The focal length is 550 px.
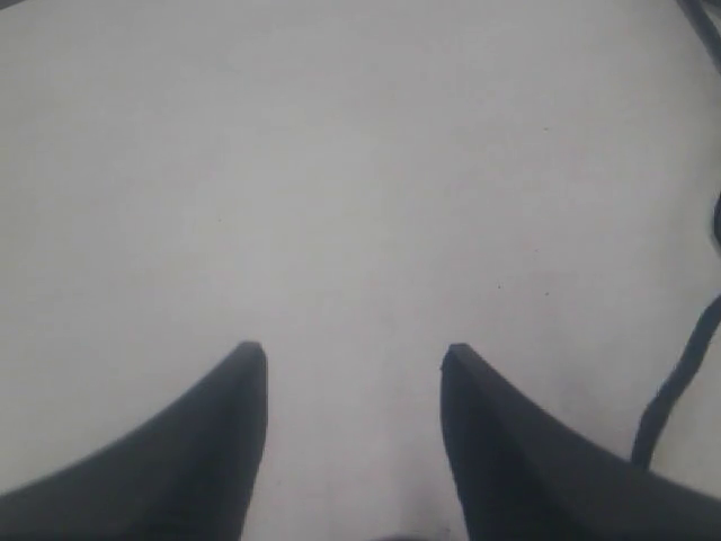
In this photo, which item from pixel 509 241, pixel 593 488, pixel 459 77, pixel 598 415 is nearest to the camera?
pixel 593 488

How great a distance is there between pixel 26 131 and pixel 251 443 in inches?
17.75

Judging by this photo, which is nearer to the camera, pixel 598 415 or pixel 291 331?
pixel 598 415

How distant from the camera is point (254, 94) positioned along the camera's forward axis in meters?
0.407

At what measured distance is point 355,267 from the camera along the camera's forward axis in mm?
306

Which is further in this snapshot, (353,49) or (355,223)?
(353,49)

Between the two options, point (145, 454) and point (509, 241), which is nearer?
point (145, 454)

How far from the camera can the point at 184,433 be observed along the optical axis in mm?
78

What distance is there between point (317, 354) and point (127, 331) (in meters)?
0.120

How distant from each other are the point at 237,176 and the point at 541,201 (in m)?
0.191

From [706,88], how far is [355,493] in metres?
0.281

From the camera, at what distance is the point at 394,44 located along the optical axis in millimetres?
395

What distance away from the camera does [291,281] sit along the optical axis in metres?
0.313

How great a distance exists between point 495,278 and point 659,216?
0.085 metres

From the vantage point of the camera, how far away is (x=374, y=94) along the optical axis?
37.3 cm

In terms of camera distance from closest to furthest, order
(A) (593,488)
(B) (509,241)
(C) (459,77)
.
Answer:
(A) (593,488) → (B) (509,241) → (C) (459,77)

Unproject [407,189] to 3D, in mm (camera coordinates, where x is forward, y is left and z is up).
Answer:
(323, -29, 32)

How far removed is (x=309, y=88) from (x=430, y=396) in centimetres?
23.6

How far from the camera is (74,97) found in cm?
46.5

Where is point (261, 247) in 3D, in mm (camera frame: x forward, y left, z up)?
(330, 58, -1)

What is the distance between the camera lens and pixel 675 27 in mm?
335

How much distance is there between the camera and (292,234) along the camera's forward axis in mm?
329

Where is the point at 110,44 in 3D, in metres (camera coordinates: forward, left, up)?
(0.491, 0.217, 0.176)
